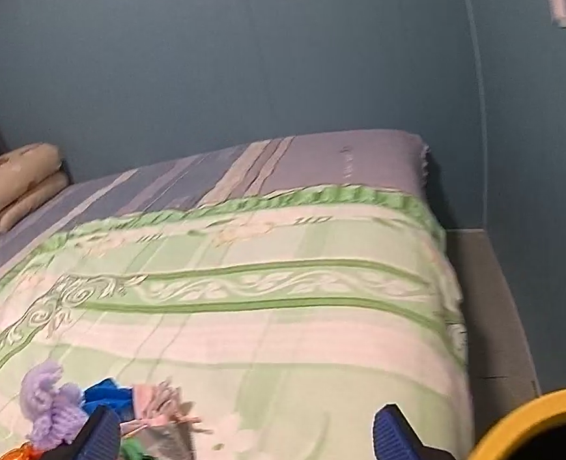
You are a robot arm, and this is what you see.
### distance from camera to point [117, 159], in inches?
Depth: 76.6 in.

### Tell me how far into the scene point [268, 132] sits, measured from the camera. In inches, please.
Its depth is about 67.6 in.

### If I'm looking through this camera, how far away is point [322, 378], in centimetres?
Somewhere near 35.3 cm.

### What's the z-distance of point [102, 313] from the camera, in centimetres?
58.3 cm or so.

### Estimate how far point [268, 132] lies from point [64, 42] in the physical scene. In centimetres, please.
119.2 cm

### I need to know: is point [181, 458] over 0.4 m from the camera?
no

